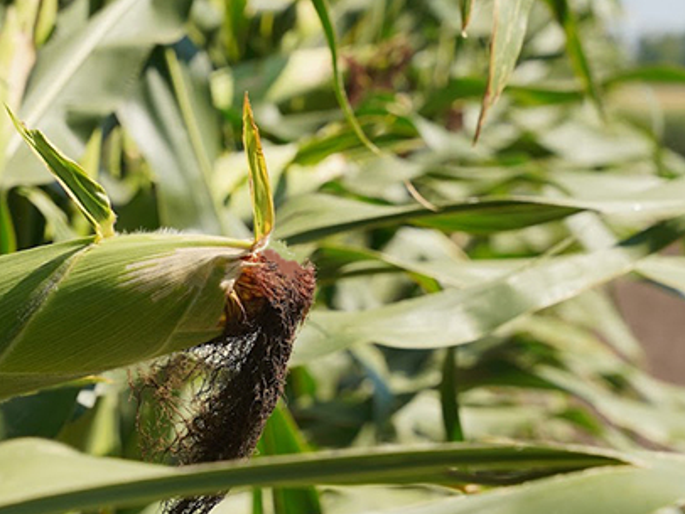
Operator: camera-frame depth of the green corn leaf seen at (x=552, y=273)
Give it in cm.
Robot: 87.6
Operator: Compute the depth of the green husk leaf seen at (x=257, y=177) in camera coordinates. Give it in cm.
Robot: 59.2
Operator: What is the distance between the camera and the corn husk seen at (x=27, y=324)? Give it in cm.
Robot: 57.3
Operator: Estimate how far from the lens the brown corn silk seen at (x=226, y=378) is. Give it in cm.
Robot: 68.3
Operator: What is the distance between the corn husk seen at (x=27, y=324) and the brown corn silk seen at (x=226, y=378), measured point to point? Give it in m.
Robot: 0.137
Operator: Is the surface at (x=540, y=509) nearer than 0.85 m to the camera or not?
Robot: yes
